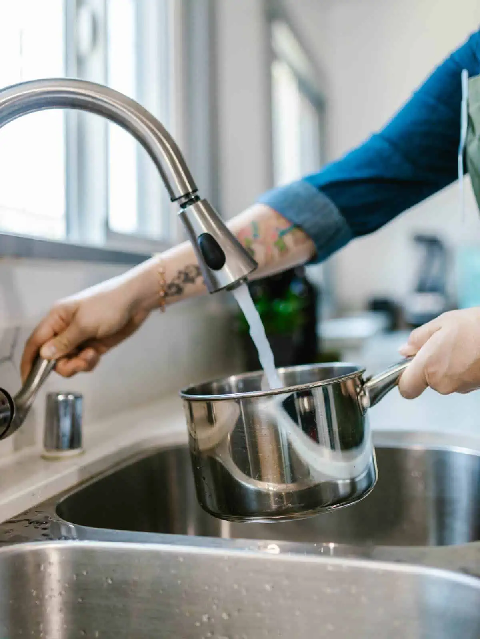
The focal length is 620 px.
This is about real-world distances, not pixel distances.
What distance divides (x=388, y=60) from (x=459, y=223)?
0.91m

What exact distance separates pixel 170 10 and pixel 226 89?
306 millimetres

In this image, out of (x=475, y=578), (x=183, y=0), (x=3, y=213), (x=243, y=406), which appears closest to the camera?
(x=475, y=578)

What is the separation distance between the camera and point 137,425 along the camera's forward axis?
90 centimetres

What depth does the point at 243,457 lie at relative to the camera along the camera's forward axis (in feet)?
1.63

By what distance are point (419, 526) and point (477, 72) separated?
63 centimetres

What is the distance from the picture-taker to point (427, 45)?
3053mm

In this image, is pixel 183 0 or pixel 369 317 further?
pixel 369 317

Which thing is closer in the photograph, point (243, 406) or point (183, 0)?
point (243, 406)

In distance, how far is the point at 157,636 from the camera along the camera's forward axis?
44cm

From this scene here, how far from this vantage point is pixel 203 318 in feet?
4.48

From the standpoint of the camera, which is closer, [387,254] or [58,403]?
[58,403]

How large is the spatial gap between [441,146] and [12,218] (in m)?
0.65

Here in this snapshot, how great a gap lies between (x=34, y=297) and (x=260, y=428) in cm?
42

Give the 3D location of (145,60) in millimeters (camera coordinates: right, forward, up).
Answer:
(-204, 1348, 563)

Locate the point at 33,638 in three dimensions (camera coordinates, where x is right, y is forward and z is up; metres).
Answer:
(-0.15, 0.46, -0.24)

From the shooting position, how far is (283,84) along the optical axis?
2703 millimetres

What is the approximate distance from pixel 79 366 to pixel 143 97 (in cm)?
81

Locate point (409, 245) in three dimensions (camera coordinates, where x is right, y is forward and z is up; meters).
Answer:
(0.86, 3.14, 0.37)

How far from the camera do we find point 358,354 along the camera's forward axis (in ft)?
5.72

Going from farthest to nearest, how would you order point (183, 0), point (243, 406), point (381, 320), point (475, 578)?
point (381, 320), point (183, 0), point (243, 406), point (475, 578)

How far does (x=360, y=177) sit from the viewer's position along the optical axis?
907mm

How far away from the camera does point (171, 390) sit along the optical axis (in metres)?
1.20
